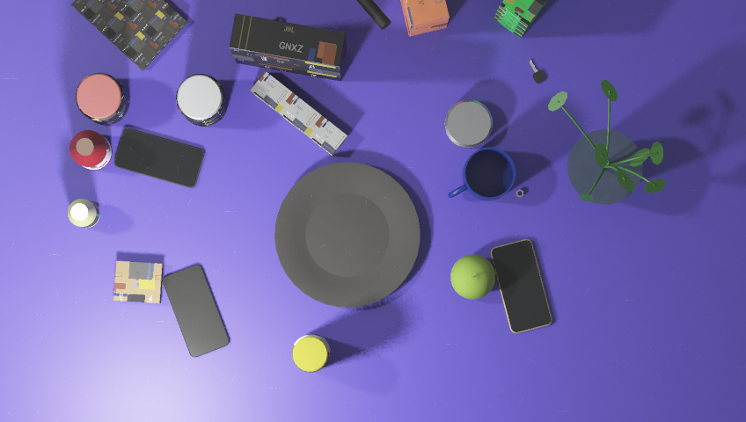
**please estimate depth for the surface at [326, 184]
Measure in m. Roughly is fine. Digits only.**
4.9

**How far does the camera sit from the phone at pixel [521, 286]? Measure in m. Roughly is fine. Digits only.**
4.8

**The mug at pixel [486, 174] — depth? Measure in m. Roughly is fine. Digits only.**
4.9

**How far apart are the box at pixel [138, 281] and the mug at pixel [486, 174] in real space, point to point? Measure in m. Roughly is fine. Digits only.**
0.6

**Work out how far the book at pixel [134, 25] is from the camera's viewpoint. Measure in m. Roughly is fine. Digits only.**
4.8

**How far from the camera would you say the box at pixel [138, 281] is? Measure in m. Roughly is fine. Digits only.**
4.8

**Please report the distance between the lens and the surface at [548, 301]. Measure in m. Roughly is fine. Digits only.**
4.9

